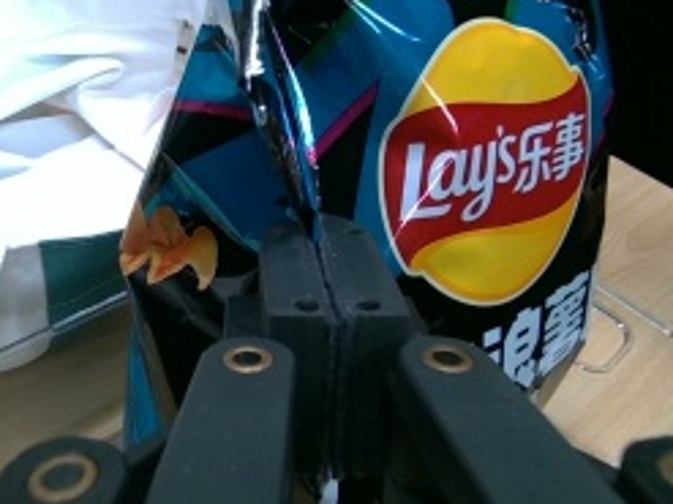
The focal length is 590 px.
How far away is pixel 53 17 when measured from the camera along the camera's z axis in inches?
13.00

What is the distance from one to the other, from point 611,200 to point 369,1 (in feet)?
1.334

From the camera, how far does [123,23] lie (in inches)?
13.61

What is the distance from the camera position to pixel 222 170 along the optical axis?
4.84 inches

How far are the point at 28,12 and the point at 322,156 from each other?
29.7cm

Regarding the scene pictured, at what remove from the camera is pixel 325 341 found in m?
0.082

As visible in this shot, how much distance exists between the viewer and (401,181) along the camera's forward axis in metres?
0.139

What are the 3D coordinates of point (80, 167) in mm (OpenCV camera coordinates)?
(-155, -51, 339)

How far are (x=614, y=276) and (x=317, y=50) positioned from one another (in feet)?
1.111

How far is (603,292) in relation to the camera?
384 millimetres

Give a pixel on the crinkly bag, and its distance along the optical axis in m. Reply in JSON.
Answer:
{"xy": [434, 164], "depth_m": 0.144}

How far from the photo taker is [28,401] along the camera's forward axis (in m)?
0.231

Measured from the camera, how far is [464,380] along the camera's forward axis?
0.072 m

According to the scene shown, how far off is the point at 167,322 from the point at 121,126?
27.2 cm

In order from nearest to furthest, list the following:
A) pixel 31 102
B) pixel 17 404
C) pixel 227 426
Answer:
pixel 227 426, pixel 17 404, pixel 31 102

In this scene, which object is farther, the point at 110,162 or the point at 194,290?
the point at 110,162

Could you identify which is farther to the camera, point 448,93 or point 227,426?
point 448,93

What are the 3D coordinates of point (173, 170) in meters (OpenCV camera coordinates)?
(-0.036, -0.018, 0.125)
